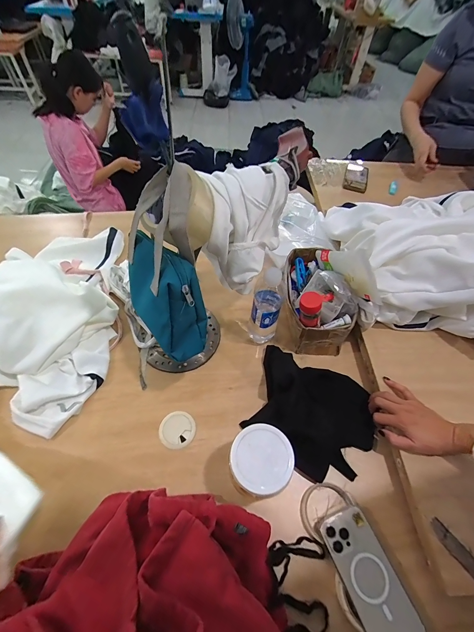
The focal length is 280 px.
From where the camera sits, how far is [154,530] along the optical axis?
14.11 inches

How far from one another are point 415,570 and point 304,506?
179mm

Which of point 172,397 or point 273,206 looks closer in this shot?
point 273,206

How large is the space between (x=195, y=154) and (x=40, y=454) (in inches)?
80.49

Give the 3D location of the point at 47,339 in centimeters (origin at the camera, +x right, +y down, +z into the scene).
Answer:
(-37.9, 4.7, 55.2)

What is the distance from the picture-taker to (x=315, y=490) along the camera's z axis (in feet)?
1.58

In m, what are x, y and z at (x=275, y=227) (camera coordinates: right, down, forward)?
(0.074, -0.170, 0.529)

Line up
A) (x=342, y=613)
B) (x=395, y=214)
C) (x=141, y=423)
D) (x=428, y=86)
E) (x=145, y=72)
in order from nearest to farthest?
1. (x=145, y=72)
2. (x=342, y=613)
3. (x=141, y=423)
4. (x=395, y=214)
5. (x=428, y=86)

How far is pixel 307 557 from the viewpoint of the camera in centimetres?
42.3

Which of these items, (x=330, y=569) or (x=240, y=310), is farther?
(x=240, y=310)

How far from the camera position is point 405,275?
571mm

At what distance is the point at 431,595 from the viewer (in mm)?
408

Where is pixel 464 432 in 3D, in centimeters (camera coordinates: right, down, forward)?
(36.6, 18.6, 44.3)

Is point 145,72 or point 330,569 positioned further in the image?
point 330,569

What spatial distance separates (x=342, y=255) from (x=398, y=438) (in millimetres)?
353

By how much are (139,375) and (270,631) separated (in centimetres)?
43.3

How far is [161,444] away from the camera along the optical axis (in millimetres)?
510

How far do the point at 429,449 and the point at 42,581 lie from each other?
0.60m

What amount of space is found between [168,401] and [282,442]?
25.0cm

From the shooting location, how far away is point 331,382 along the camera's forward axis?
0.59 m

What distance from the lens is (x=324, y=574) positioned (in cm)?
41.1

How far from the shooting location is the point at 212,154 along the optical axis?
6.734 ft

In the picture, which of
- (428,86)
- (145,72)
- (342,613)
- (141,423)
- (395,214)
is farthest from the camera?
(428,86)
